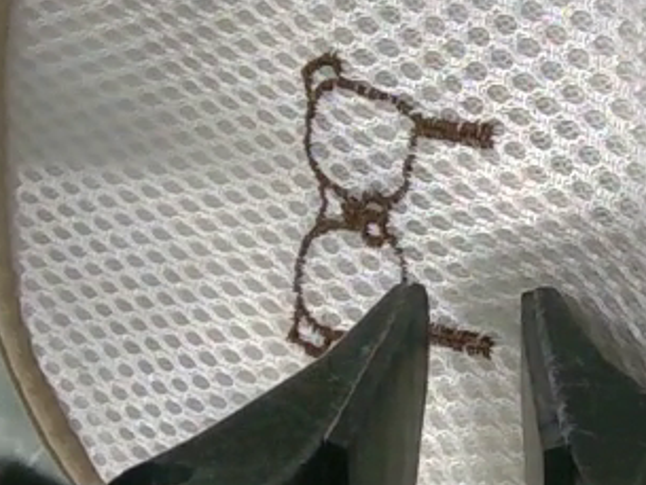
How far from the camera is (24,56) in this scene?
187 millimetres

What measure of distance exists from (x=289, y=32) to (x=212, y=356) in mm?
64

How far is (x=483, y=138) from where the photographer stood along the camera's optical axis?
5.49 inches

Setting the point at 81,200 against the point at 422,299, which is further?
the point at 81,200

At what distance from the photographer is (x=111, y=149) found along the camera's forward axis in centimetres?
18.5

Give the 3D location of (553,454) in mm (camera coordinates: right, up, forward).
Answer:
(20, -19, 79)

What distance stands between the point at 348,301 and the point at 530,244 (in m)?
0.039

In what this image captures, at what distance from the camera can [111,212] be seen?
0.188 m

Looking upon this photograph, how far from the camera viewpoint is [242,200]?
17.3 cm

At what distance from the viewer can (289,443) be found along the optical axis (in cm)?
8.6

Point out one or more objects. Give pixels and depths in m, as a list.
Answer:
- small dark bra icon (359, 217): 0.160 m

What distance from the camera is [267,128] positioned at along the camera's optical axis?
166mm

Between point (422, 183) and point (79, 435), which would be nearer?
point (422, 183)

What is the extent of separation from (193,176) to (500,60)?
0.067 m

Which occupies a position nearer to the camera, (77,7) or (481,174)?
(481,174)

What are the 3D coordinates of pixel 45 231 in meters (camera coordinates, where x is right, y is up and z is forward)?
(-0.053, 0.002, 0.195)

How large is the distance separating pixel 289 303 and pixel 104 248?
0.041 meters

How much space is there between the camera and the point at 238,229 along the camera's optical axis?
0.574 feet
